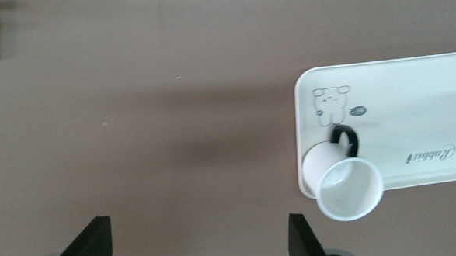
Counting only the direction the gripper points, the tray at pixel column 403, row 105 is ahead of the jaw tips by 31.9 cm.
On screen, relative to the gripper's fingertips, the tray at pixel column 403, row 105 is higher.
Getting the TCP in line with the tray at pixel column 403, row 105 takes 30.2 cm right and 3.9 cm up.
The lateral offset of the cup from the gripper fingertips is 20.9 cm right.
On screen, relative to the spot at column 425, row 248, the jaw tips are higher.
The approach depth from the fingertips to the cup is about 31.0 cm.
